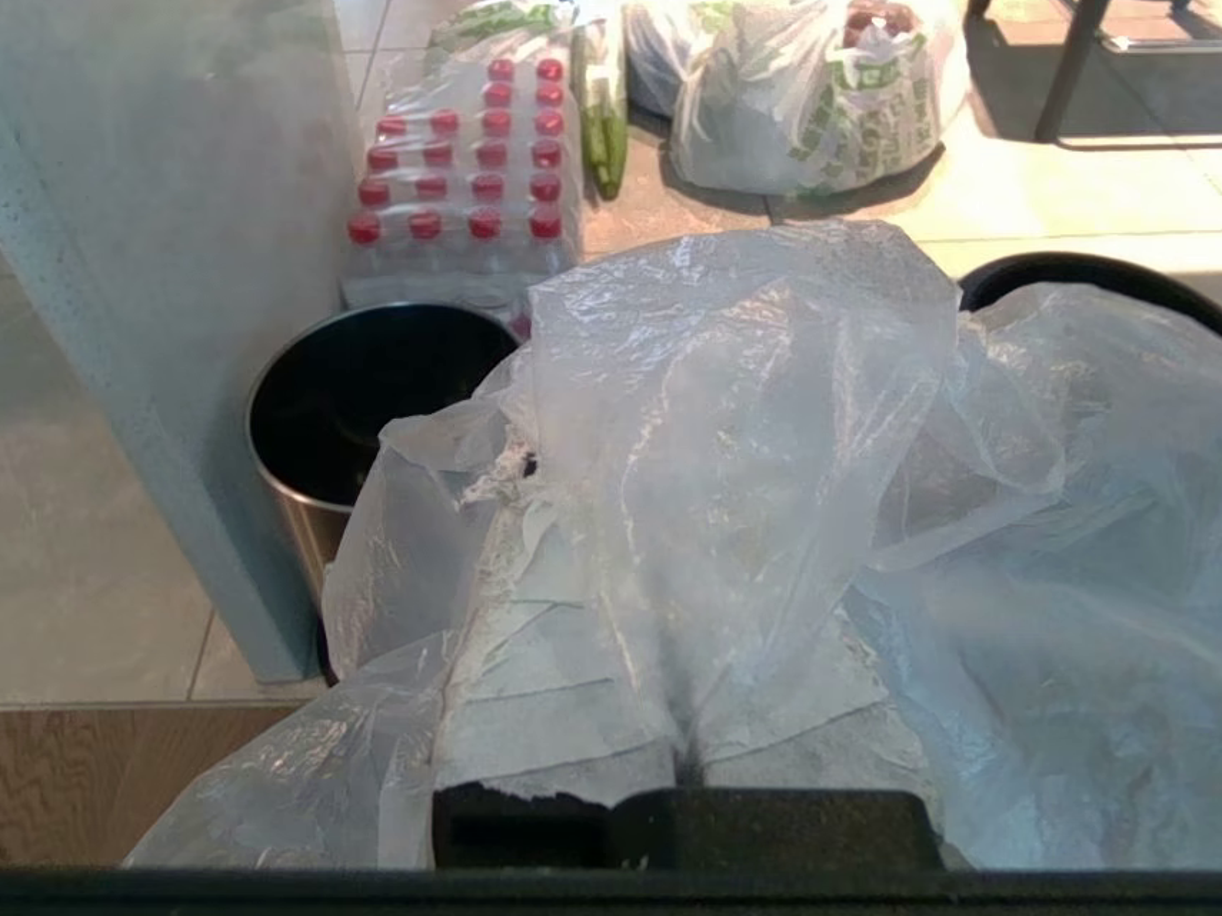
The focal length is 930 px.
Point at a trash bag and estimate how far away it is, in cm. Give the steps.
Pixel: (822, 96)
Edges: (679, 95), (965, 88)
Apparent span = √((965 - 679)² + (95 - 88)²) = 286 px
Real span ≈ 38.1 cm
Distance = focal length · real span / apparent span = 930 · 38.1 / 286 = 123.9 cm
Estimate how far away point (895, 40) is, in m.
1.12
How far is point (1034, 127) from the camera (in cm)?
140.9
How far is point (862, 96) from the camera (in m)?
1.15
